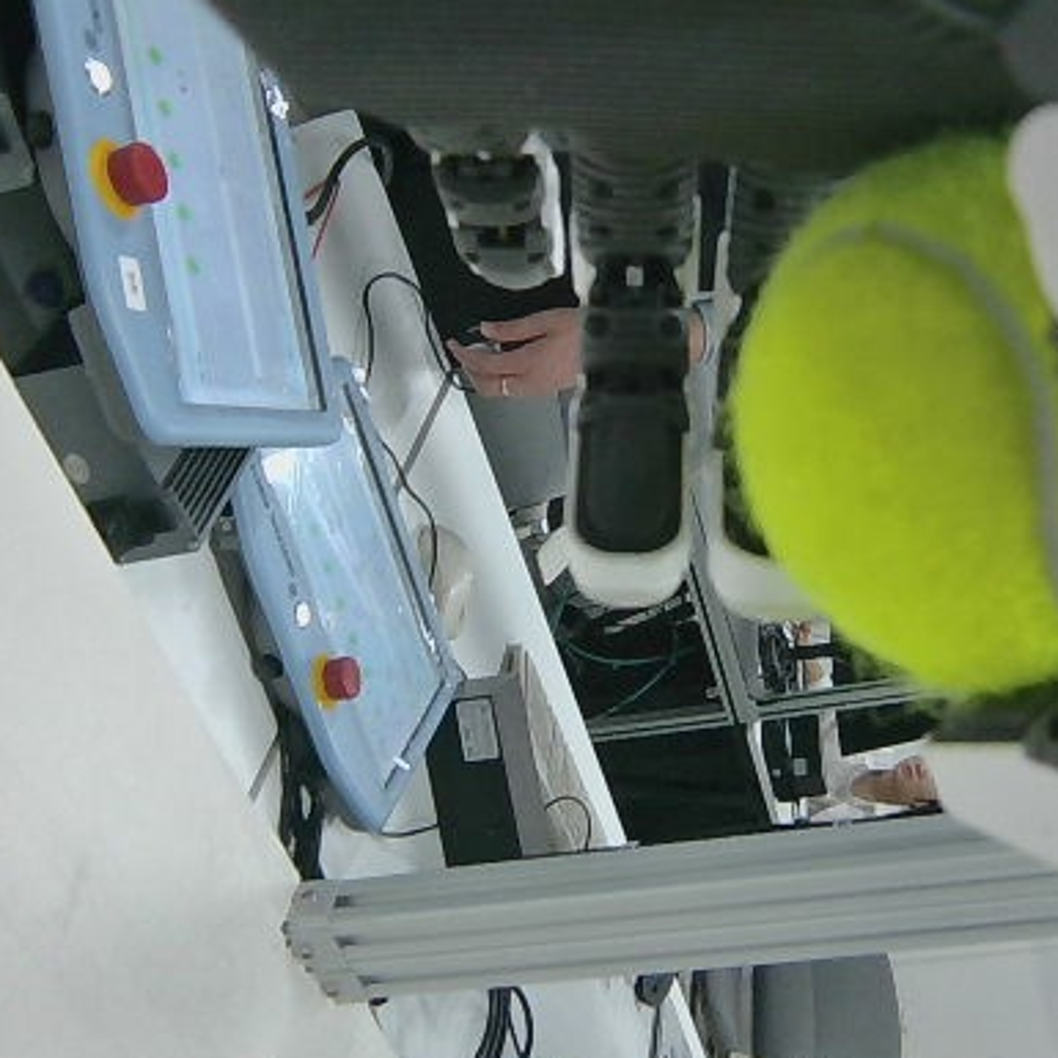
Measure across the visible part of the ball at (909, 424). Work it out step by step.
Real size ~ 4.8 cm
Opposite edges: (836, 192), (994, 690)
Size in the image = sqrt((994 - 836)**2 + (690 - 192)**2) = 522 px
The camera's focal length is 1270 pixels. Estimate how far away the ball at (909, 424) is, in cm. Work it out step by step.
Depth = focal length * real size / size in the image = 1270 * 4.8 / 522 = 11.7 cm
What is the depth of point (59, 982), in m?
0.49
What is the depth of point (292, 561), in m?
0.82
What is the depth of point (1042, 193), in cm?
8.7
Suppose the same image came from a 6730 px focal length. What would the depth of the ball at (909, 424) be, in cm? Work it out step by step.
Depth = focal length * real size / size in the image = 6730 * 4.8 / 522 = 61.9 cm
